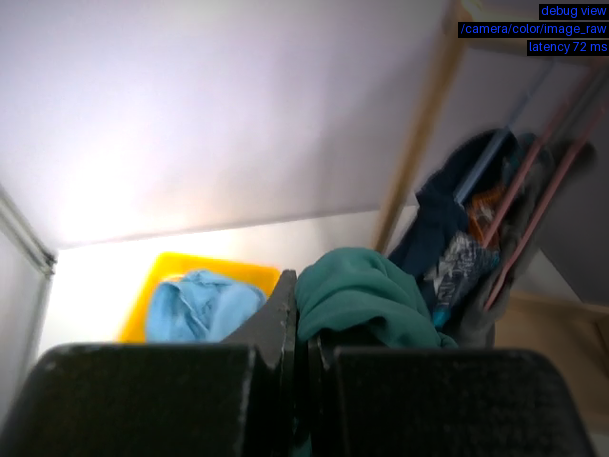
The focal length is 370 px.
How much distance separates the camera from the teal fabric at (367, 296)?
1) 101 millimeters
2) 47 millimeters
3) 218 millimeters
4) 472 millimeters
1) 101 millimeters
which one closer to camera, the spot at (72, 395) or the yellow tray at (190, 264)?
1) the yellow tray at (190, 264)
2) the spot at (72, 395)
2) the spot at (72, 395)
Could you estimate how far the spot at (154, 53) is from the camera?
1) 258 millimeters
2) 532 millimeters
2) 532 millimeters
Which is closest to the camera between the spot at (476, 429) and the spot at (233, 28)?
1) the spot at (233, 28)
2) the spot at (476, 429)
2) the spot at (476, 429)
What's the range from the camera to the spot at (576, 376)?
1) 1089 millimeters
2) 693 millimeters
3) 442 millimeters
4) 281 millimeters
2) 693 millimeters
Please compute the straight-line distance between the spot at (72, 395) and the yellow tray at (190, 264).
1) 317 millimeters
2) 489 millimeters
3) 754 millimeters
3) 754 millimeters
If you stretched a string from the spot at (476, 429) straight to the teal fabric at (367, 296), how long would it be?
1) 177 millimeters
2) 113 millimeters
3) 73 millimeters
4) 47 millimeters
3) 73 millimeters
